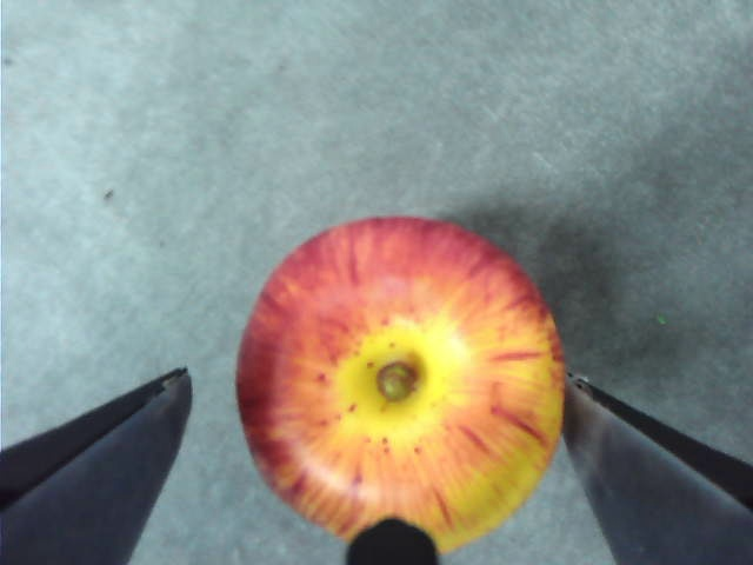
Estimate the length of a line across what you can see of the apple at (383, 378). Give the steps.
True size: about 6.1 cm
Edge pixels: (237, 361), (562, 400)
Apparent size = sqrt((562 - 237)^2 + (400 - 361)^2) = 327 px
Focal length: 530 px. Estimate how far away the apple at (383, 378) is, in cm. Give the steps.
Distance from the camera = focal length * true size / apparent size = 530 * 6.1 / 327 = 9.9 cm
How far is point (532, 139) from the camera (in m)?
0.151
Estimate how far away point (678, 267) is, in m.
0.140
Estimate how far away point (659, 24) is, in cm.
14.5
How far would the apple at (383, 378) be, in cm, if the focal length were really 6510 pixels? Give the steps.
Distance from the camera = focal length * true size / apparent size = 6510 * 6.1 / 327 = 121.4 cm
